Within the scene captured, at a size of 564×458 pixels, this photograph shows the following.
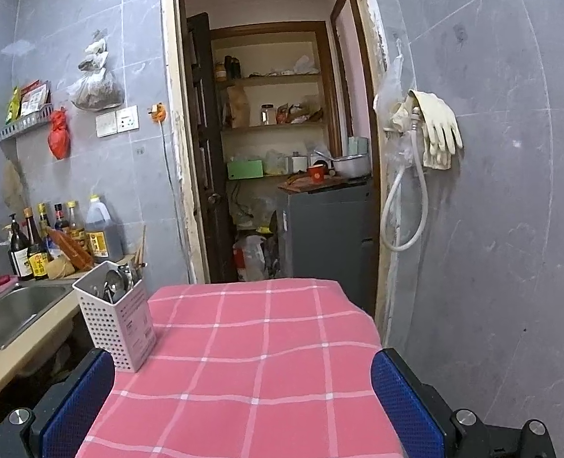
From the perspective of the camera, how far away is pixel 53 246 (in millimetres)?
868

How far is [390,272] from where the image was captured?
1.109 m

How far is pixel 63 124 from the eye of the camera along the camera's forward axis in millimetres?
880

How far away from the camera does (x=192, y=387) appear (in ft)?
1.299

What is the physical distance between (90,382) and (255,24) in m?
2.455

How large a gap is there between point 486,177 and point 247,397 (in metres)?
0.723

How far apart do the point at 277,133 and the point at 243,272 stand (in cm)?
109.8

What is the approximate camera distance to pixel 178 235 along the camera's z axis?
41.27 inches

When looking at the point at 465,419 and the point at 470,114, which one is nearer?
the point at 465,419

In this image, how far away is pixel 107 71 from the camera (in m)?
0.858

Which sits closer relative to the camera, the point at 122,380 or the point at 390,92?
the point at 122,380

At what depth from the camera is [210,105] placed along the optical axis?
1.718m

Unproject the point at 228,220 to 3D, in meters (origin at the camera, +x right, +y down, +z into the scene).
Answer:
(-0.339, -0.054, 1.927)

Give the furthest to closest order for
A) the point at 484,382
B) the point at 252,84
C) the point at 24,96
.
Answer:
1. the point at 252,84
2. the point at 24,96
3. the point at 484,382

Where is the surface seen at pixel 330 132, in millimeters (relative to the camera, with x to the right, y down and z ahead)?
(366, -713, 2167)

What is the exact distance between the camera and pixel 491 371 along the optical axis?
22.79 inches

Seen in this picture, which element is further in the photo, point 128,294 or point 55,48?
point 55,48

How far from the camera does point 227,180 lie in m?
2.218

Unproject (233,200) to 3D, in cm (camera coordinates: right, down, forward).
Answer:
(-37.5, -22.5, 236.3)

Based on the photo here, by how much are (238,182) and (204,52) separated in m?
1.004

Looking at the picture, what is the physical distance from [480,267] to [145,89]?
1173 mm

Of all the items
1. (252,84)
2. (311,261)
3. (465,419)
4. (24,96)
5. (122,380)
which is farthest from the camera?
(252,84)

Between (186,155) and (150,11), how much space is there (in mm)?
597
